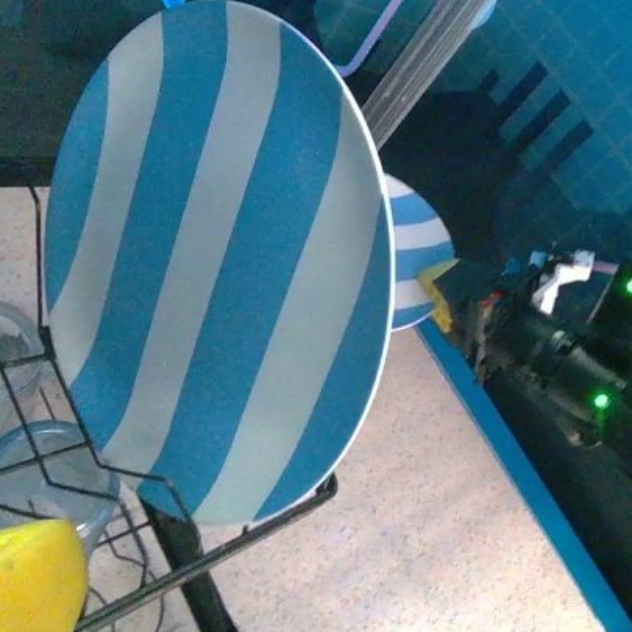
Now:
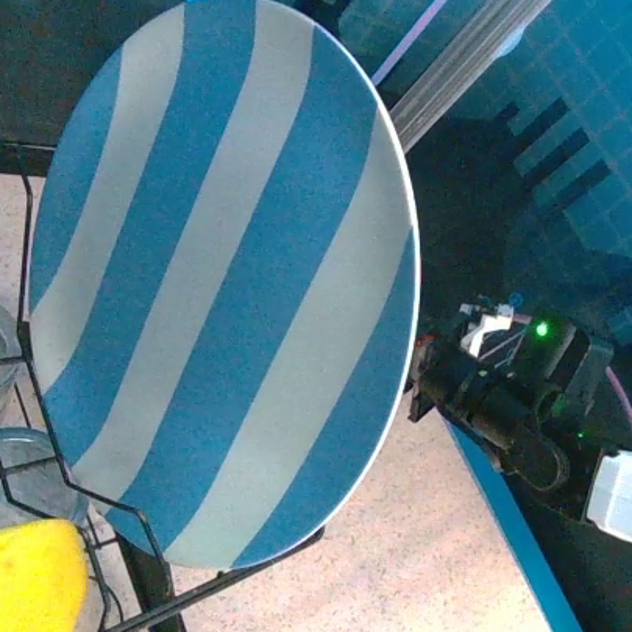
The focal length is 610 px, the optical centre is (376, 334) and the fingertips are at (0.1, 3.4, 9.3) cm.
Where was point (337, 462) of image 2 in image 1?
[336, 421]
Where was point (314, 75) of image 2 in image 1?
[284, 69]
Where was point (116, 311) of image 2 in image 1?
[126, 304]
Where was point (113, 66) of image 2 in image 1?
[101, 76]
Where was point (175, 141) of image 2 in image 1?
[165, 142]
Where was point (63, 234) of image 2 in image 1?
[70, 241]
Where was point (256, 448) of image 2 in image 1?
[264, 415]
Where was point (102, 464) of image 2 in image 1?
[128, 444]
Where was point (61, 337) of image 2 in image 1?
[79, 333]
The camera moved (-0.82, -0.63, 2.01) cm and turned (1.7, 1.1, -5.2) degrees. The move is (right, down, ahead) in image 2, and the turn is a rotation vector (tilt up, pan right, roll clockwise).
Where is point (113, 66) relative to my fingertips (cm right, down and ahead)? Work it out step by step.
Match in image 1: (101, 76)
Lens distortion: small
Corrected for the turn = (101, 76) rotated by (-1.7, -1.1, 5.2) degrees = (114, 71)
Parallax in y = 71 − 66 = 5 px, too small to triangulate
Estimated depth ≈ 24.0 cm
Right of the camera ≈ -10.5 cm
Down from the camera ≈ -10.7 cm
Offset = (right, down, depth) − fingertips = (-10.5, -10.7, 24.0) − (0.1, 3.4, 9.3) = (-10.6, -14.1, 14.7) cm
Between the fingers? no
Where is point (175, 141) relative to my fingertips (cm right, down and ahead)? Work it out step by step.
Match in image 1: (165, 142)
Lens distortion: small
Corrected for the turn = (165, 142) rotated by (-1.7, -1.1, 5.2) degrees = (171, 142)
Parallax in x = 171 − 175 = -4 px, too small to triangulate
Estimated depth ≈ 22.7 cm
Right of the camera = (x − centre x) × depth / focal length = (175 − 376) × 22.7 / 610 = -7.5 cm
Down from the camera = (y − centre y) × depth / focal length = (141 − 334) × 22.7 / 610 = -7.2 cm
Offset = (right, down, depth) − fingertips = (-7.5, -7.2, 22.7) − (0.1, 3.4, 9.3) = (-7.6, -10.6, 13.4) cm
Between the fingers? no
